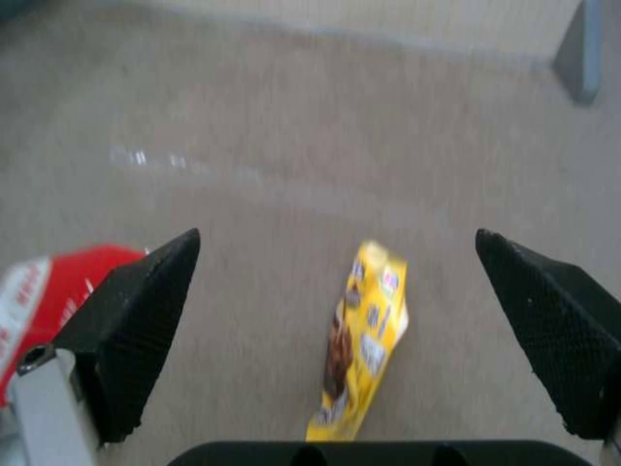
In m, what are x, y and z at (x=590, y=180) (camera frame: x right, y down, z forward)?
(0.399, -0.058, 0.451)

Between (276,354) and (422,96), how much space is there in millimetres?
429

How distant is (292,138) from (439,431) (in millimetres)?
335

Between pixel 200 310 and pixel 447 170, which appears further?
pixel 447 170

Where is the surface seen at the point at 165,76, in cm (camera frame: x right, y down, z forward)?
(-24.9, -20.2, 53.5)

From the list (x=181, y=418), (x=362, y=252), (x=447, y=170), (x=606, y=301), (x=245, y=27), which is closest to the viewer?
(x=606, y=301)

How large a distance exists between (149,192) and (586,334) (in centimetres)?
42.1

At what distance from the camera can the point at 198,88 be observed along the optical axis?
1.716ft

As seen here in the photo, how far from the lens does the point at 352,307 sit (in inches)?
12.15

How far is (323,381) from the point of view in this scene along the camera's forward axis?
28.8cm

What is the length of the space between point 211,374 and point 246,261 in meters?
0.098

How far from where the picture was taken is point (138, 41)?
1.940 ft

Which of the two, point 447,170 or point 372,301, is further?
point 447,170

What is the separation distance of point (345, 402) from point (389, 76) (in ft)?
1.511

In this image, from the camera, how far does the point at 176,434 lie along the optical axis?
10.10 inches

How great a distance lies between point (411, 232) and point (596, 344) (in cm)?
31.6

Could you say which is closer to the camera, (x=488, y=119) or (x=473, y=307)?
(x=473, y=307)

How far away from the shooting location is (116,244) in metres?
0.350

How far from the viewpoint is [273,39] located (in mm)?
624

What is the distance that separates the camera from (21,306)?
0.788 feet

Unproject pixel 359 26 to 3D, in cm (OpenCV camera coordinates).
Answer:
(10.5, -34.3, 69.0)

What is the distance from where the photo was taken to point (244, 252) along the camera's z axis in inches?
13.94

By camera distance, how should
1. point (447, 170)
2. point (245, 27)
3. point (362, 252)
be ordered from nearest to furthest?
point (362, 252)
point (447, 170)
point (245, 27)
